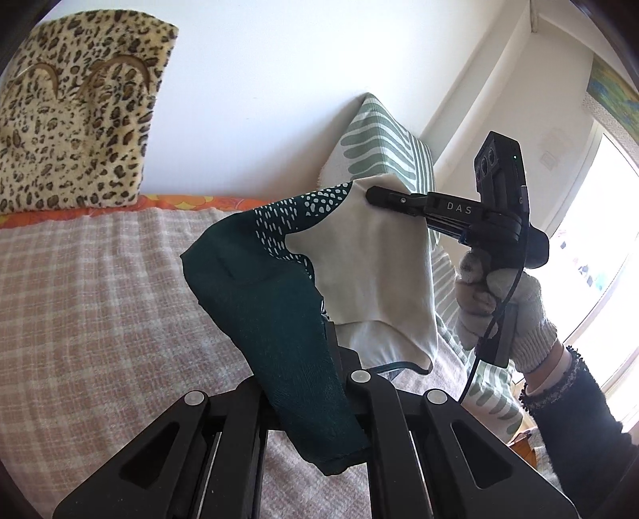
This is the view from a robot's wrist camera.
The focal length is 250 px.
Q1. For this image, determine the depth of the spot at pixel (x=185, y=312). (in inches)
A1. Approximately 9.8in.

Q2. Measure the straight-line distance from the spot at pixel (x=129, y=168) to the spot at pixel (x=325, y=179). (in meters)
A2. Around 0.539m, point to point.

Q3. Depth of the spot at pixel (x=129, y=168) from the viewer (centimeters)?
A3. I'd estimate 30.1cm.

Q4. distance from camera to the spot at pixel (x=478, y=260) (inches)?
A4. Close to 6.6in.

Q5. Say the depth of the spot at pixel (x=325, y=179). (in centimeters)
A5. 70.5cm or so.

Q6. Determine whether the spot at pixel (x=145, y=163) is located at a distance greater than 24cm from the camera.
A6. Yes.

